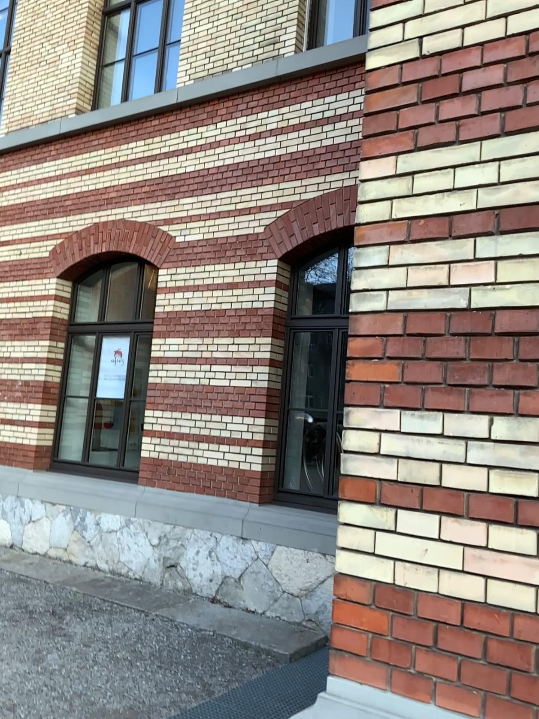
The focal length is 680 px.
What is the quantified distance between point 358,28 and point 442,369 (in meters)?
1.19

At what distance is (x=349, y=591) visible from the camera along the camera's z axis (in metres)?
2.00

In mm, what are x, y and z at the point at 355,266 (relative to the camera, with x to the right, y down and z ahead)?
(267, -287, 2108)

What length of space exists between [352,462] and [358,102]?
1.21 m

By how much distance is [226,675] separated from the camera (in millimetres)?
4487

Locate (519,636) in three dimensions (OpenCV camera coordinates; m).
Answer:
(0.62, 0.68, 1.71)

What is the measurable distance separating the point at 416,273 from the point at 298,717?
1308 mm

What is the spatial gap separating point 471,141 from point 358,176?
373mm

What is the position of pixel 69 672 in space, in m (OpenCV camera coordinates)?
(-1.22, 1.90, 4.22)

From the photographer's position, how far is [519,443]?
1761mm

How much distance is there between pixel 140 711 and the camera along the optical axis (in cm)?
412

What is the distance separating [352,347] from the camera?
209cm

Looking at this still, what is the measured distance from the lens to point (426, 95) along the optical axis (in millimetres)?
2051

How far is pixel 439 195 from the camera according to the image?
6.53 ft

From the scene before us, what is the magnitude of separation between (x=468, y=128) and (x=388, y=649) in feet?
4.89

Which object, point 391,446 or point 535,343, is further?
point 391,446

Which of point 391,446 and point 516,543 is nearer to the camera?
point 516,543

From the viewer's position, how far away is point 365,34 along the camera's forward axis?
7.30 ft

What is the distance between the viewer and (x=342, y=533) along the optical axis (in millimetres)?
2041

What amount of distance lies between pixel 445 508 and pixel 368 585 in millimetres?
326
